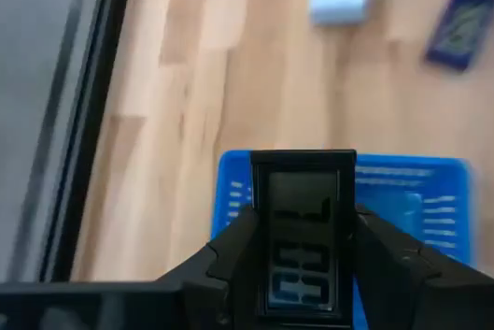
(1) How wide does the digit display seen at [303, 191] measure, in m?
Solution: around 0.021 m
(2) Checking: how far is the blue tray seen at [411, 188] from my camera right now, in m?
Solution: around 0.209 m
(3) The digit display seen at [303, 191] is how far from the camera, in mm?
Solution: around 96 mm
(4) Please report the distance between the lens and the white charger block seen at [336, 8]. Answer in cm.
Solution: around 25.3 cm
